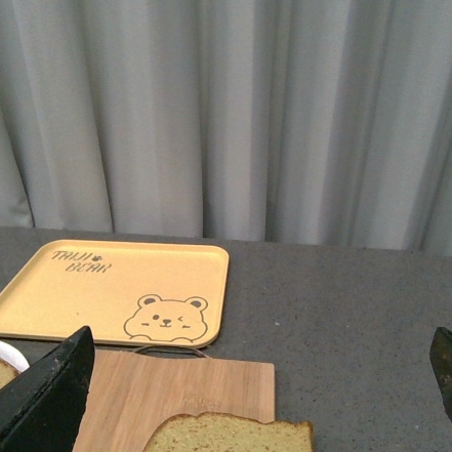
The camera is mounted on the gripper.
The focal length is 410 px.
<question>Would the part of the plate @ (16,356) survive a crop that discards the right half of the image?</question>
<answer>yes</answer>
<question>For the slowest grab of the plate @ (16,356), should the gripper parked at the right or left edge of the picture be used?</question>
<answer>right</answer>
